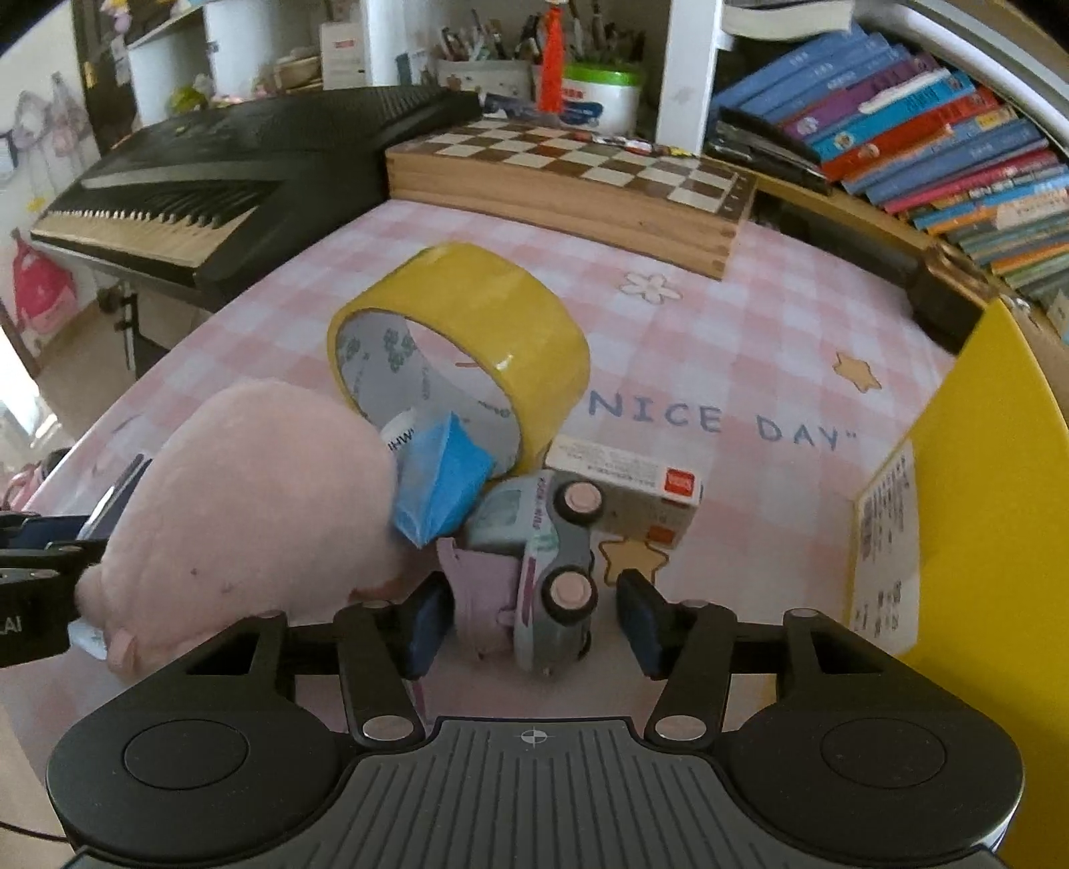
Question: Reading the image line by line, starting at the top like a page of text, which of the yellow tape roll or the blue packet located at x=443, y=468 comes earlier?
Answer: the yellow tape roll

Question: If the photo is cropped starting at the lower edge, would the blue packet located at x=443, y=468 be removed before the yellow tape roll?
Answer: yes

